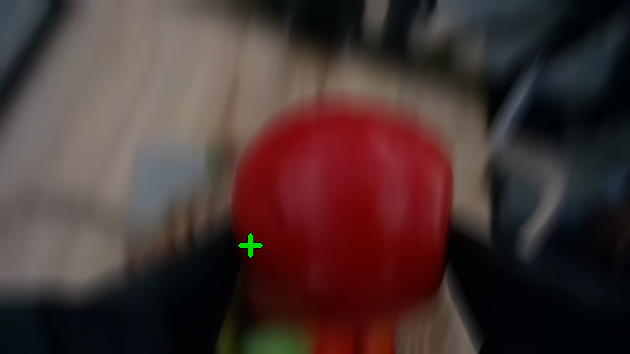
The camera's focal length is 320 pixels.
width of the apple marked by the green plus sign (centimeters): 6.3
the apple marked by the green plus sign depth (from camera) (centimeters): 9.2
